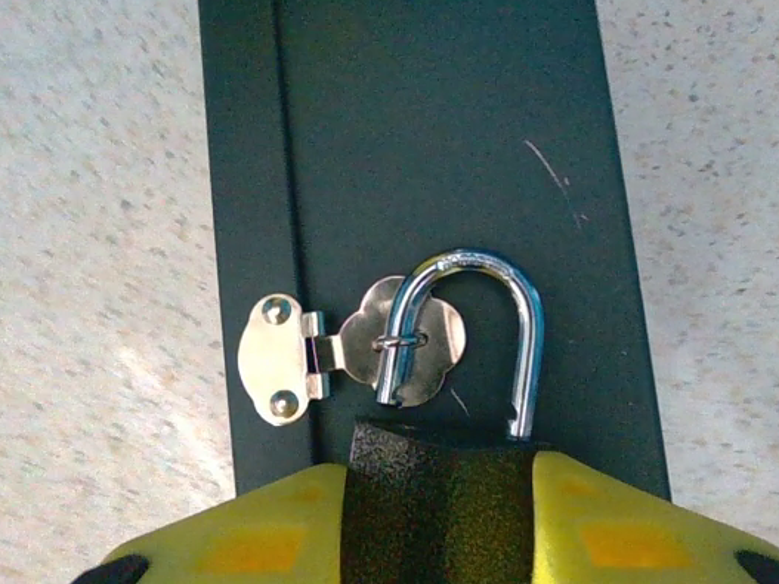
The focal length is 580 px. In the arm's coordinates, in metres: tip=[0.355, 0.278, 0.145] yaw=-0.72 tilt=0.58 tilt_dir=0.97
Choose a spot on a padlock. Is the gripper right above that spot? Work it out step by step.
Padlock: at (433, 544)
Where the gripper would land: (436, 491)
Error right in the image ≈ 0.000 m
Error up in the image ≈ -0.006 m
Image right, in the arm's axes = (cos(yaw), sin(yaw)) = (cos(-0.72), sin(-0.72)) = (0.752, -0.659)
Image up, in the arm's axes = (-sin(yaw), cos(yaw)) = (0.659, 0.752)
Move = error right · image right + error up · image up = 0.000 · (0.752, -0.659) + (-0.006) · (0.659, 0.752) = (-0.004, -0.005) m
Goal = tip + move = (0.355, 0.278) + (-0.004, -0.005) = (0.351, 0.273) m
Distance to move = √((-0.004)² + (-0.005)²) = 0.006 m
Lined up (within 0.02 m)? 0.006 < 0.02, so yes
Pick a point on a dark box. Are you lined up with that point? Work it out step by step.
Dark box: at (426, 110)
Where the gripper would land: (436, 491)
Error right in the image ≈ -0.002 m
Error up in the image ≈ 0.069 m
Image right, in the arm's axes = (cos(yaw), sin(yaw)) = (cos(-0.72), sin(-0.72)) = (0.752, -0.659)
Image up, in the arm's axes = (-sin(yaw), cos(yaw)) = (0.659, 0.752)
Move = error right · image right + error up · image up = -0.002 · (0.752, -0.659) + 0.069 · (0.659, 0.752) = (0.044, 0.053) m
Goal = tip + move = (0.355, 0.278) + (0.044, 0.053) = (0.399, 0.331) m
Distance to move = √(0.044² + 0.053²) = 0.069 m
Lined up (within 0.02 m)? 0.069 ≥ 0.02, so no
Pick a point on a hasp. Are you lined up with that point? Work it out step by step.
Hasp: at (281, 361)
Where the gripper would land: (436, 491)
Error right in the image ≈ -0.030 m
Error up in the image ≈ 0.020 m
Image right, in the arm's axes = (cos(yaw), sin(yaw)) = (cos(-0.72), sin(-0.72)) = (0.752, -0.659)
Image up, in the arm's axes = (-sin(yaw), cos(yaw)) = (0.659, 0.752)
Move = error right · image right + error up · image up = -0.030 · (0.752, -0.659) + 0.020 · (0.659, 0.752) = (-0.009, 0.035) m
Goal = tip + move = (0.355, 0.278) + (-0.009, 0.035) = (0.346, 0.313) m
Distance to move = √((-0.009)² + 0.035²) = 0.036 m
Lined up (within 0.02 m)? 0.036 ≥ 0.02, so no
